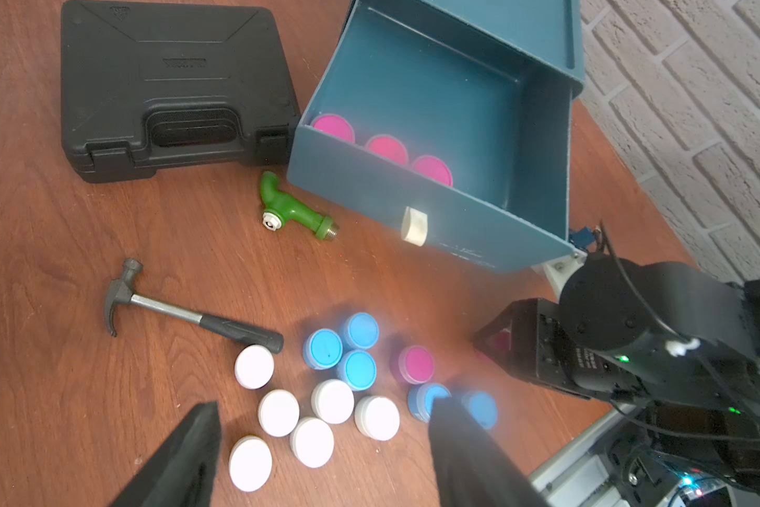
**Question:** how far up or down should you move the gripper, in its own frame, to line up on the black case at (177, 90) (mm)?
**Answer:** 29 millimeters up.

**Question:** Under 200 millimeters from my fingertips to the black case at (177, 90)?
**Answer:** No.

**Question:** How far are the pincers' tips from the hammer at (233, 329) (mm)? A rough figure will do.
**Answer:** Roughly 268 millimeters.

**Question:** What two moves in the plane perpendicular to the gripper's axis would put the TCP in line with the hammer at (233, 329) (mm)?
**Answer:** 92 millimeters left and 160 millimeters down.

